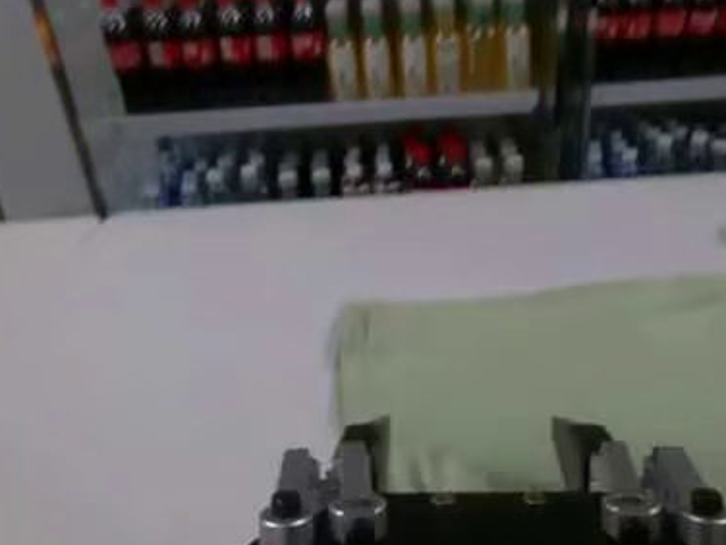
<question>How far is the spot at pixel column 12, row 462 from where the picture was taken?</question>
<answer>41.9 cm.</answer>
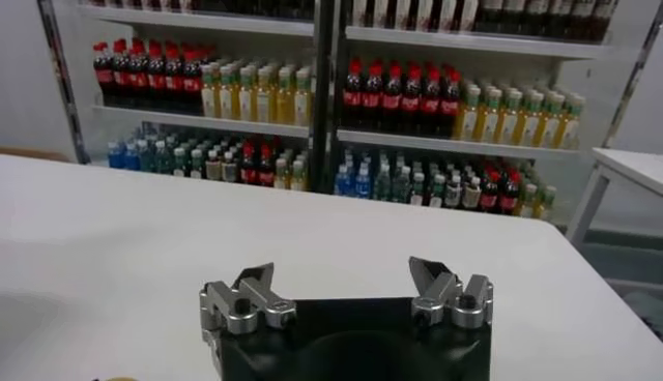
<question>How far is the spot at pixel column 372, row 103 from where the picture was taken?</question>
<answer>128.8 cm.</answer>
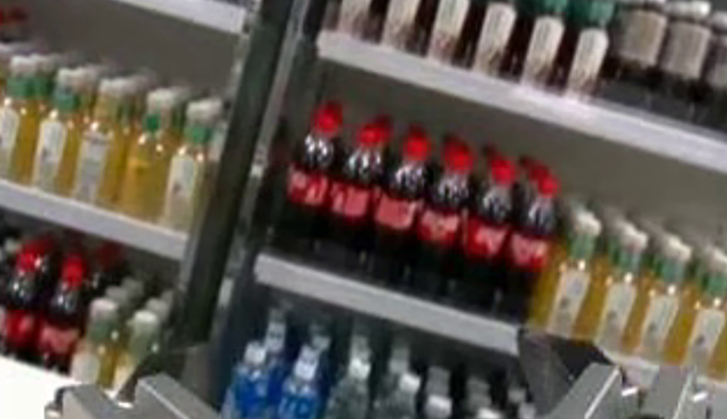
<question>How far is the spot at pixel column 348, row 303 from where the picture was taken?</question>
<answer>118.7 cm.</answer>
